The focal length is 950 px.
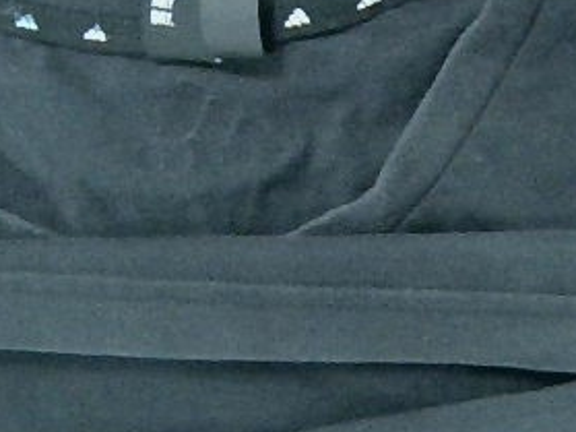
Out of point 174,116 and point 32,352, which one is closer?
point 174,116

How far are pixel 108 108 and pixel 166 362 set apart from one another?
0.075m

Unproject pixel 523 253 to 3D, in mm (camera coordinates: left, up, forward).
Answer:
(-63, -10, 253)

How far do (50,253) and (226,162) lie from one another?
2.32 inches

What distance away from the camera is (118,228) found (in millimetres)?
276

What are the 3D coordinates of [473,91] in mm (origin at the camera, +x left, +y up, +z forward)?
(-49, 33, 250)

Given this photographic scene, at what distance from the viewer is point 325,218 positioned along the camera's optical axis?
0.261 meters

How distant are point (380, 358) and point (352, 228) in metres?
0.038

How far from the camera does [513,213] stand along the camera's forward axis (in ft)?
0.836

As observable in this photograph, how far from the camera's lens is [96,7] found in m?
0.263

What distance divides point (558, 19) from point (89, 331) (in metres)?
0.156

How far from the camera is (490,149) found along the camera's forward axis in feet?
0.828

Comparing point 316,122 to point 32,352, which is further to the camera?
point 32,352

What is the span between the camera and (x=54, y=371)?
28.7cm

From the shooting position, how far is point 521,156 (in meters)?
0.251

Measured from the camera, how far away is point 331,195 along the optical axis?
264mm

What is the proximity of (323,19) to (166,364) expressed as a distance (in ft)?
0.357

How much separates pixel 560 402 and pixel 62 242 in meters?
0.147

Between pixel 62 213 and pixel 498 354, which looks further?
pixel 62 213

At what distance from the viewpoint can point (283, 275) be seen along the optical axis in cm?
26.4

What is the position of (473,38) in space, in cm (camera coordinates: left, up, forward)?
(-4.8, 4.6, 24.8)
